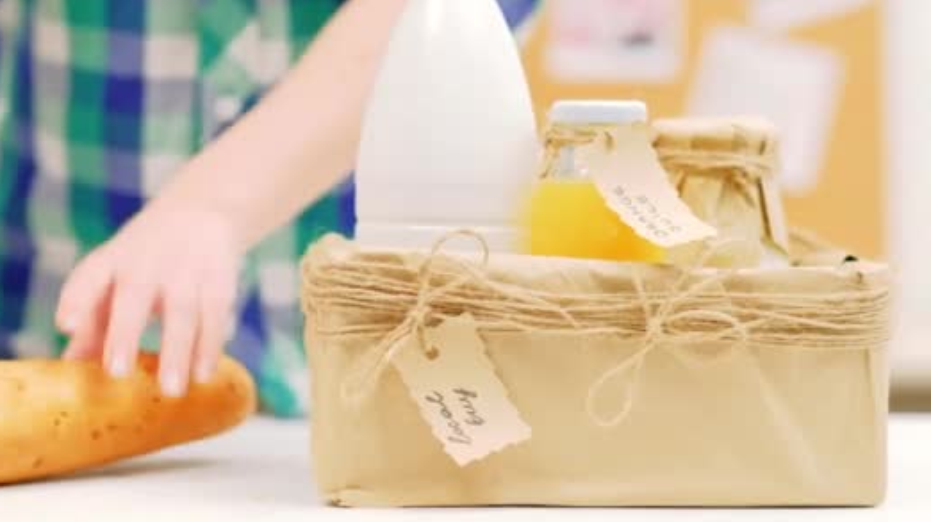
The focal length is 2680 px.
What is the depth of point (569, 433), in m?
1.20
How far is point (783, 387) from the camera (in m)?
1.20
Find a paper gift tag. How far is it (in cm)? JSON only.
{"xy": [461, 392], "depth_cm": 118.9}
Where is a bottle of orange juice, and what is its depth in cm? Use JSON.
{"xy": [580, 200], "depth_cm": 122.3}
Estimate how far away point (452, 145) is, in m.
1.23
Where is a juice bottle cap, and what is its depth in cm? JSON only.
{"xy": [598, 113], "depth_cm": 124.1}
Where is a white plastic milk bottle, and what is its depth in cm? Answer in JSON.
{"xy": [448, 113], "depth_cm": 123.2}
